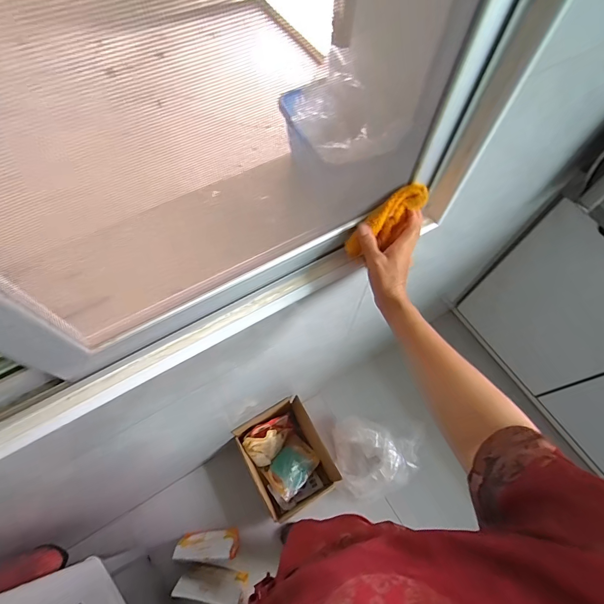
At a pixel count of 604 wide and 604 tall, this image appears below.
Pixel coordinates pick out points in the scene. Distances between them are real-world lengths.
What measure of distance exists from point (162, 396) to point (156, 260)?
2.268ft

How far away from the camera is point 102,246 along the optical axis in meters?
0.58

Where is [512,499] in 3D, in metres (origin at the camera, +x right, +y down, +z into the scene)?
(0.173, 0.162, 0.292)

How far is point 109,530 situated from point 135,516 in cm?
8.0

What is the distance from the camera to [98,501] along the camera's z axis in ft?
3.49

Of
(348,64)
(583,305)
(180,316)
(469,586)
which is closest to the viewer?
(469,586)

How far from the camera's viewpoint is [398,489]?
3.950 feet

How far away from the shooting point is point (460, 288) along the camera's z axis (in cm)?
148.7

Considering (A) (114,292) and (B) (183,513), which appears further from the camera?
(B) (183,513)

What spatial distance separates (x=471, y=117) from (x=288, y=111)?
1.001 ft

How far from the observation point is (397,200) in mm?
521

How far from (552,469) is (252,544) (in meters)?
1.23

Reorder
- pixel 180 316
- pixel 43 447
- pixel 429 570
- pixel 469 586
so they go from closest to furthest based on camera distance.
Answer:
1. pixel 469 586
2. pixel 429 570
3. pixel 180 316
4. pixel 43 447

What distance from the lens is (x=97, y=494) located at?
1060 millimetres

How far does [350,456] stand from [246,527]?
443 millimetres

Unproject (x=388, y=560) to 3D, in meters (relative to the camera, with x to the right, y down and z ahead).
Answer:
(0.067, 0.201, 0.278)

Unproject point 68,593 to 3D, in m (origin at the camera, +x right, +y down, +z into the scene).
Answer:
(-0.469, 0.586, 0.715)

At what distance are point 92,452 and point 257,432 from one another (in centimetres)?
49.1

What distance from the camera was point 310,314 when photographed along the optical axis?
129.3cm

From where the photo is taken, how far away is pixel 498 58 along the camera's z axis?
1.276 ft

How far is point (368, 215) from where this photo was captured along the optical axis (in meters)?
0.52

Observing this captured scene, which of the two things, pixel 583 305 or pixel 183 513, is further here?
pixel 183 513
